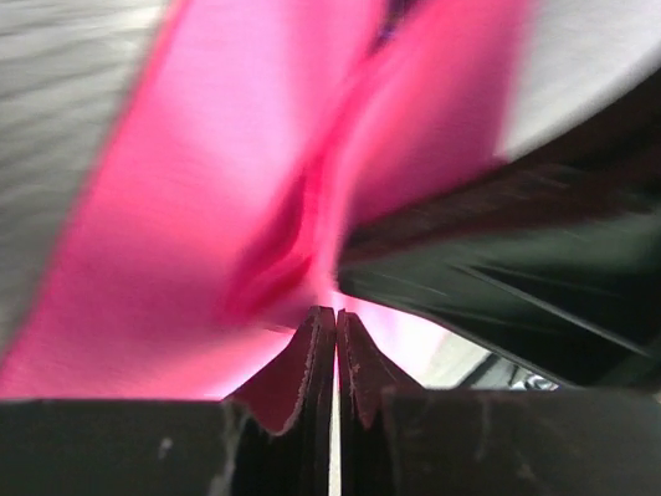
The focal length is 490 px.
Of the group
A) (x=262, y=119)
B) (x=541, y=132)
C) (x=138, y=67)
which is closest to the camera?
(x=138, y=67)

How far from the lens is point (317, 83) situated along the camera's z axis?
0.108 meters

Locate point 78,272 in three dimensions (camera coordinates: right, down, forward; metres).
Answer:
(-0.046, 0.005, 0.091)

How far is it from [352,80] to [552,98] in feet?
0.428

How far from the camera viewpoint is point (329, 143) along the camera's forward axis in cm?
11.7

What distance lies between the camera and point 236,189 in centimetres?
10.7

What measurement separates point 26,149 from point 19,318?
0.105 feet

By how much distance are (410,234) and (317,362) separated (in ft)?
0.142

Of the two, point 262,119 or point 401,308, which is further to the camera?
point 401,308

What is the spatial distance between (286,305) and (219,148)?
4.9 cm

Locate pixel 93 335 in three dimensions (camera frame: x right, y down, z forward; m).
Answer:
(-0.048, 0.018, 0.100)

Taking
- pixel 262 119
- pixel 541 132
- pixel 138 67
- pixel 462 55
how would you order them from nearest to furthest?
pixel 138 67 < pixel 262 119 < pixel 462 55 < pixel 541 132

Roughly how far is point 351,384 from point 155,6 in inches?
2.75

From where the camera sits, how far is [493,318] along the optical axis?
0.449 feet

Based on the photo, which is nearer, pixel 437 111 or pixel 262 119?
pixel 262 119

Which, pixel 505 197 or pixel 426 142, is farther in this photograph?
pixel 426 142

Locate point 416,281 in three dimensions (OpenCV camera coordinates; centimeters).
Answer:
(2.3, 0.9, 13.1)

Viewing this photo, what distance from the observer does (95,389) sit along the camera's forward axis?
107 mm

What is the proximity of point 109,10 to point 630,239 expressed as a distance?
0.351 ft

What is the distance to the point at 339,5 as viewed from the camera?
0.101 metres

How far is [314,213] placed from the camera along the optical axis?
4.68 inches

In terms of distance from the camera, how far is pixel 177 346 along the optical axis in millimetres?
118

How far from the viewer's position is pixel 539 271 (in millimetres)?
118
